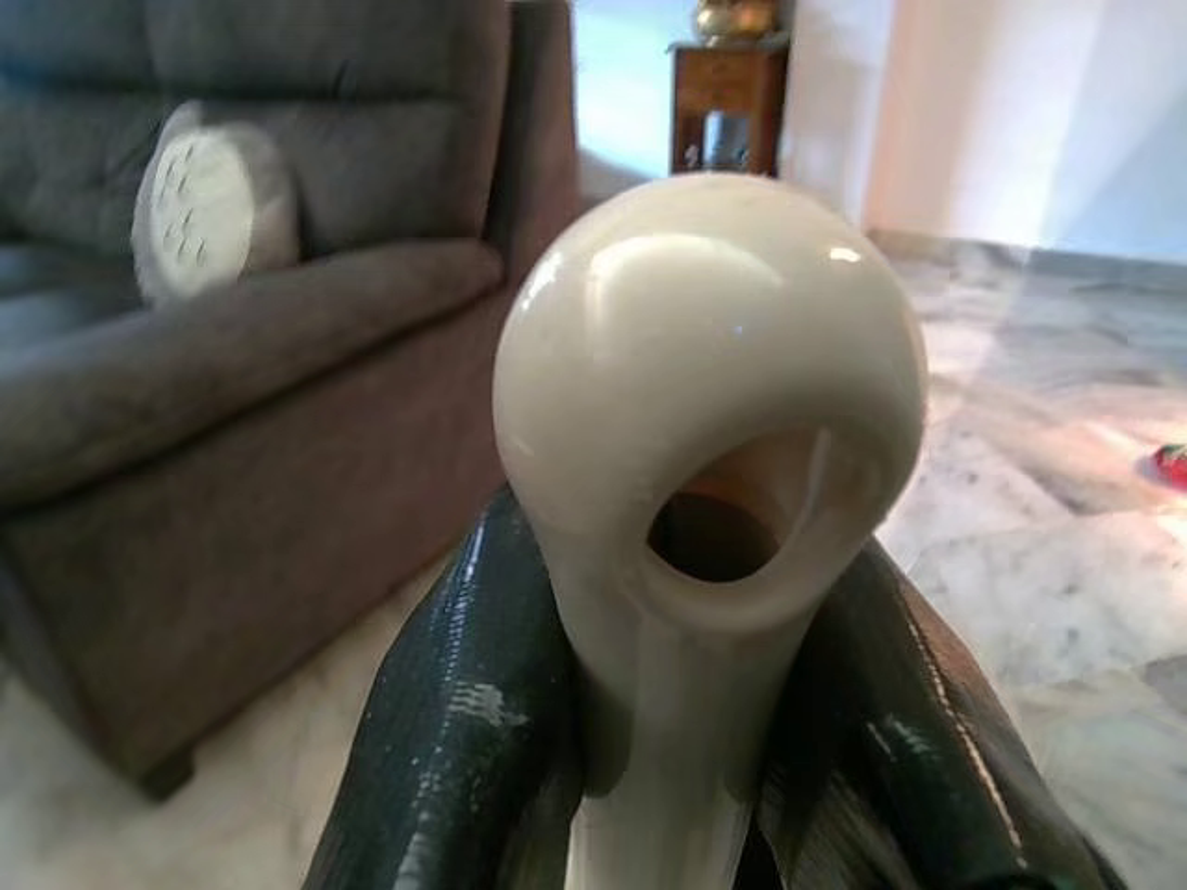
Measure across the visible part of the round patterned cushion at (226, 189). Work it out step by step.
True size ≈ 23.5 cm
Endpoints: (134, 217), (292, 170)
Size in pixels = √((292 - 134)² + (217 - 170)²) = 165 px
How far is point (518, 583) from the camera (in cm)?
6.4
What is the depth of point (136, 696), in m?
0.807
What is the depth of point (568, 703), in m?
0.062
